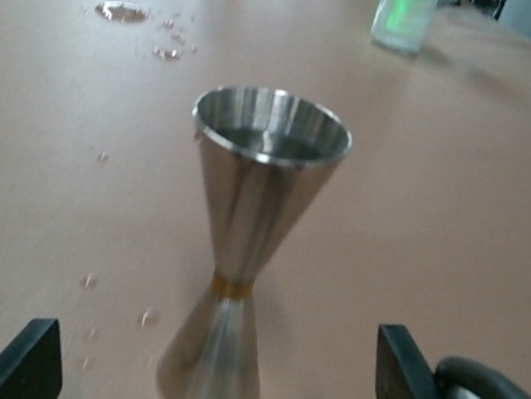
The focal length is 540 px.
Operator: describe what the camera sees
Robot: A shiny metal double-cone jigger stands on a beige tabletop with scattered drops of liquid, with dark gripper fingers at the bottom edges and part of a clear container with a green glow at the back.
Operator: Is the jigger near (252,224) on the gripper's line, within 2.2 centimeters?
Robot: No
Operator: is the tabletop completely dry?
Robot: No, there are drops of liquid on it.
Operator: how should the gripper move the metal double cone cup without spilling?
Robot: Grip gently, keep it upright, move slowly.
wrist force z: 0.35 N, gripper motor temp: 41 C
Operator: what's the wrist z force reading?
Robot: The wrist z force reads 0.35 N.
